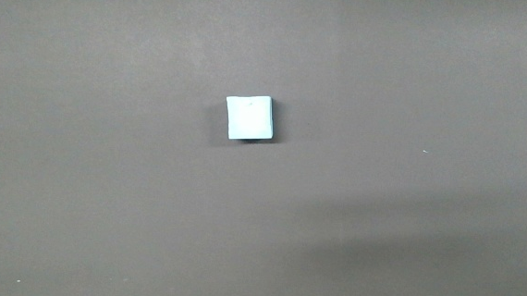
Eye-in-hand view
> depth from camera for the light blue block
20.5 in.
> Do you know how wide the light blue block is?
2.4 in.
